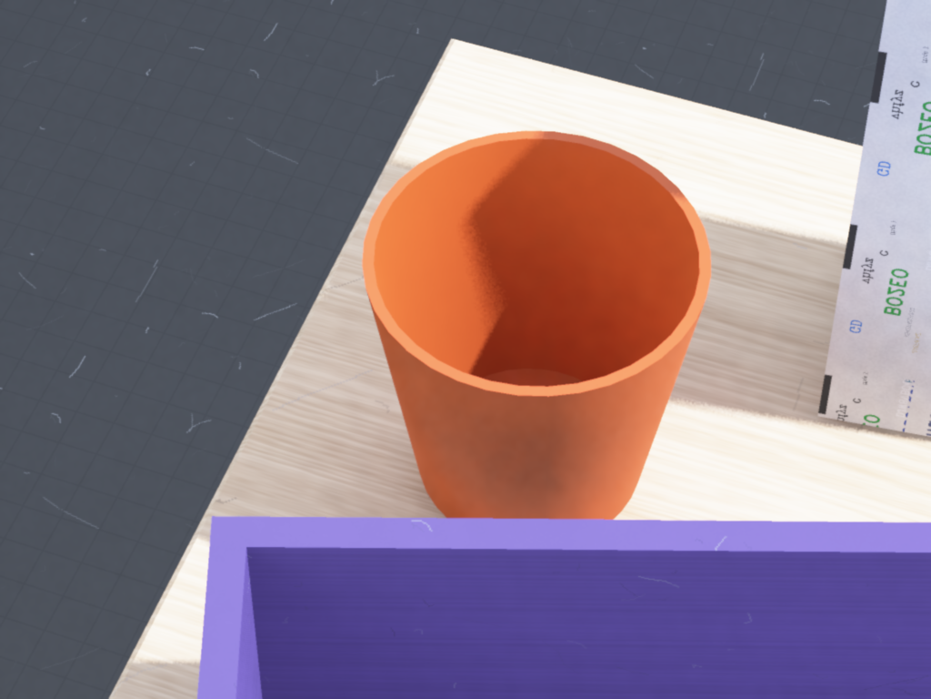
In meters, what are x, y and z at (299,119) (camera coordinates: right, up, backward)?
(-0.103, 0.142, -1.717)

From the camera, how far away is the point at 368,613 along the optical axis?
0.70 m

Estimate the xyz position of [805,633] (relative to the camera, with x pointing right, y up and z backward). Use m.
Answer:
(0.086, -0.072, -0.704)

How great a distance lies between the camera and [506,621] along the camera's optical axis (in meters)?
0.70

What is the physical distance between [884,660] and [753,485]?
8.3cm

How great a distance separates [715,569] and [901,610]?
5.1 cm

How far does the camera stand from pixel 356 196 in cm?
167.7

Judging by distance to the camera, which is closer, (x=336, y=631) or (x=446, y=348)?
(x=336, y=631)

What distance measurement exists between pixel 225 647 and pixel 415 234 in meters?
0.14

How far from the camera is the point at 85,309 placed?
5.318ft

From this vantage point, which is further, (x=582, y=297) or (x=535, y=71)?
(x=535, y=71)

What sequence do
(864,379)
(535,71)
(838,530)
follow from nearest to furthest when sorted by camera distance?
(838,530) → (864,379) → (535,71)

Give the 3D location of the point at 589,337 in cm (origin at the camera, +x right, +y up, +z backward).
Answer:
(3.5, 0.3, -78.6)

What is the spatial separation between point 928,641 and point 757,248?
168 mm

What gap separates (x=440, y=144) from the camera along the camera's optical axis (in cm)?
86.2

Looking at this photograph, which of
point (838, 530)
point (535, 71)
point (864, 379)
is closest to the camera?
point (838, 530)

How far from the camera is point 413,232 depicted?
745 millimetres

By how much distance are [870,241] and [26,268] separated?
97.9 cm

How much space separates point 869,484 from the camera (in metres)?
0.78

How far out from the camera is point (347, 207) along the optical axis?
167.2cm

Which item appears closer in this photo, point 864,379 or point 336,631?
point 336,631

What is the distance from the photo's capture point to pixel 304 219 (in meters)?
1.67

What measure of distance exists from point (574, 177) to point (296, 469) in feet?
0.38
